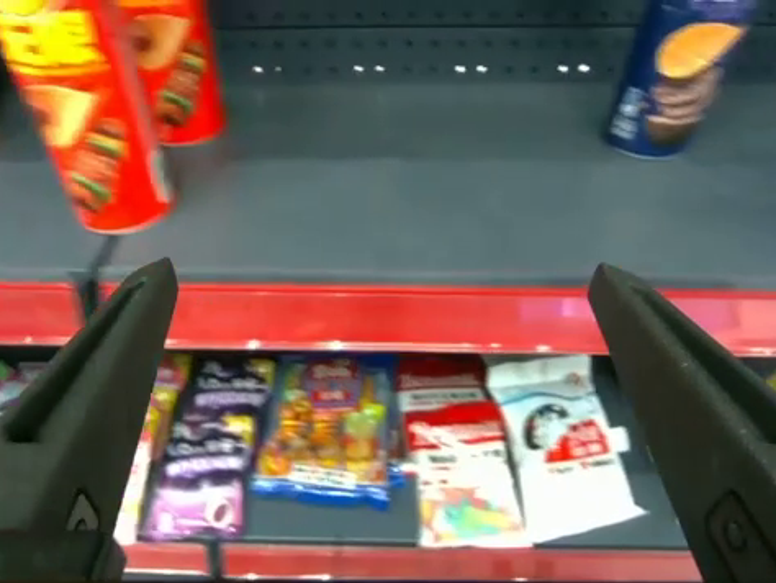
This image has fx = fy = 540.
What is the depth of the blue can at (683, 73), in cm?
37.7
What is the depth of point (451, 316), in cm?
31.5
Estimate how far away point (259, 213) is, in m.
0.370
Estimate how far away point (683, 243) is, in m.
0.339
